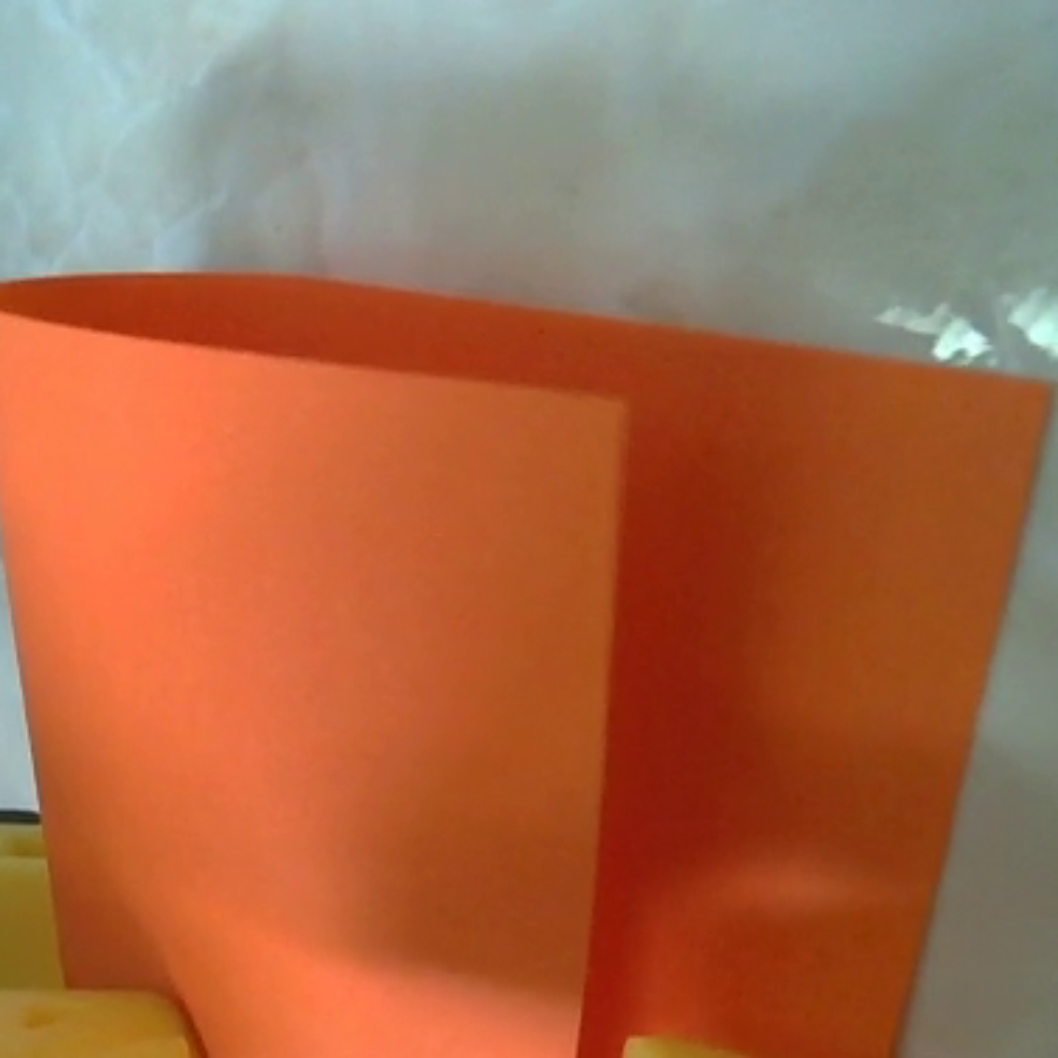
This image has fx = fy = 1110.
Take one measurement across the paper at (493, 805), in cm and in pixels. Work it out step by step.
Real size ≈ 7.9 cm
Edges: (43, 805), (952, 805)
Size in the image = 952 - 43 = 909 px
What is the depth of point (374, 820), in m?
0.09
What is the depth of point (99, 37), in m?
0.14
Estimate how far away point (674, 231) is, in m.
0.08
